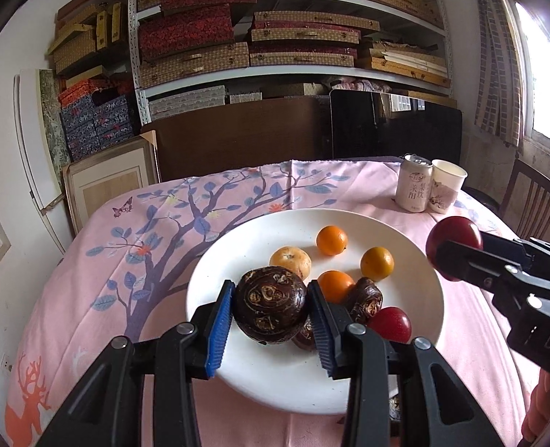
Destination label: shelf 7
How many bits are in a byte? Eight bits
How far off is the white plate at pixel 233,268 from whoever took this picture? About 25.2 centimeters
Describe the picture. Black grippers with blue tips reach toward a large white plate of round, fruit-like items on a pink cloth with a tree pattern, while another black gripper at the right holds a dark red round item.
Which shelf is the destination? Shelf 7
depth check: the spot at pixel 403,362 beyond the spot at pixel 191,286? No
